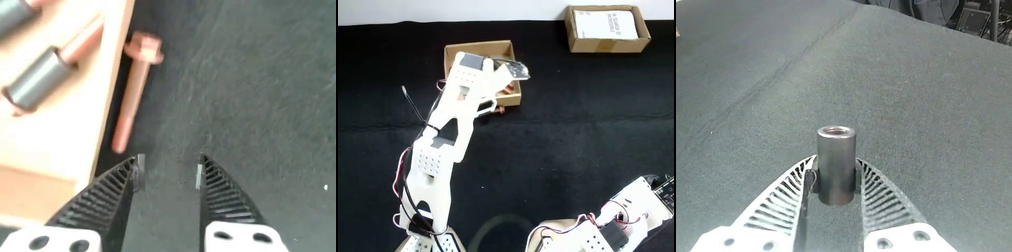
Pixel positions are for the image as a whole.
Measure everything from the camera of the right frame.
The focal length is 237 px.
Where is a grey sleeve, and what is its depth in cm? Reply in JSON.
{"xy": [836, 163], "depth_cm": 11.6}
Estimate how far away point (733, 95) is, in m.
0.306
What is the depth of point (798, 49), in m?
0.367
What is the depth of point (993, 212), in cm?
21.1
